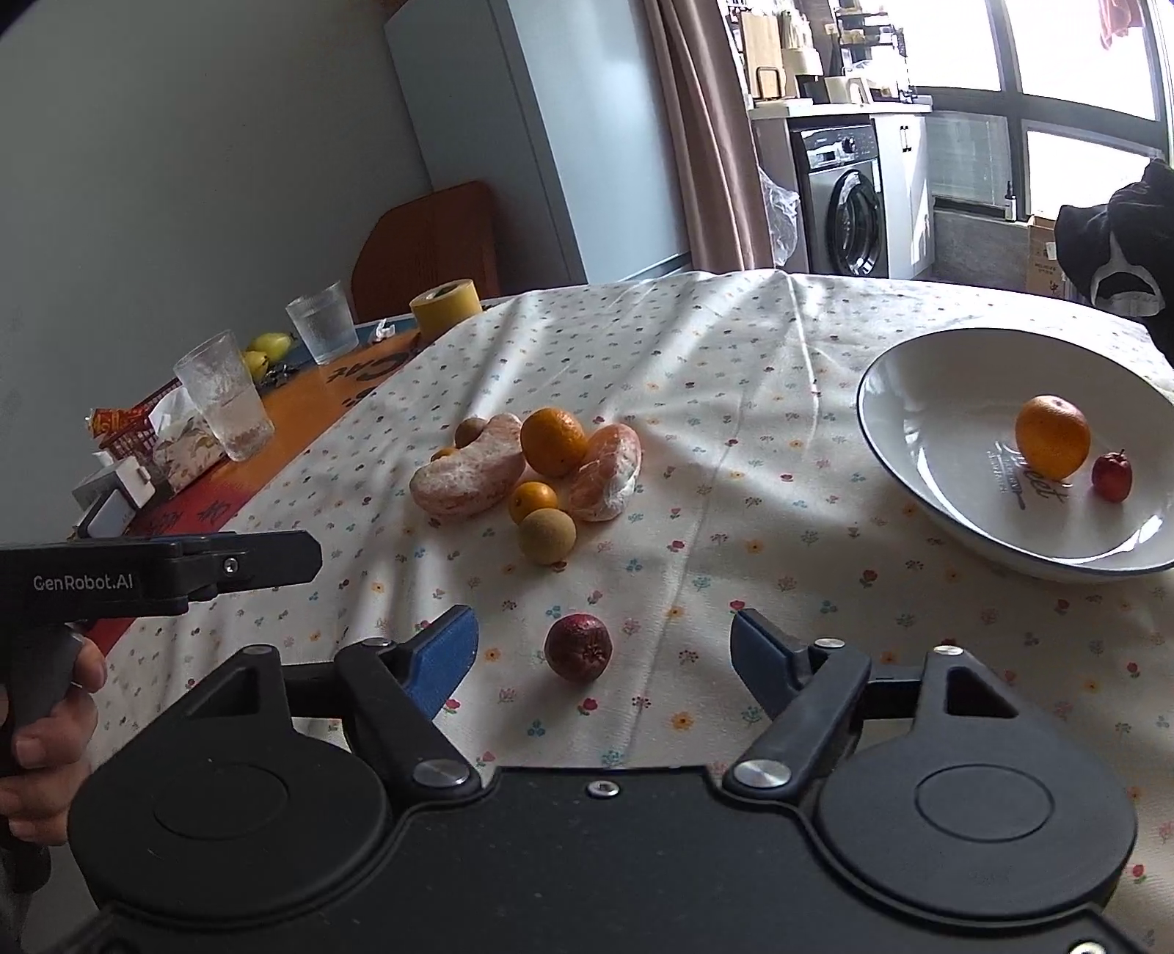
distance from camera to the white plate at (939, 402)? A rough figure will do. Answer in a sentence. Along the camera's viewing axis, the white plate at (939, 402) is 27 cm out.
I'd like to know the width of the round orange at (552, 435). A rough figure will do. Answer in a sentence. A grasp on the round orange at (552, 435) requires a jaw opening of about 4 cm.
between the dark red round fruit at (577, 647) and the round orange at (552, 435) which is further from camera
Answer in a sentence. Of the dark red round fruit at (577, 647) and the round orange at (552, 435), the more remote from the camera is the round orange.
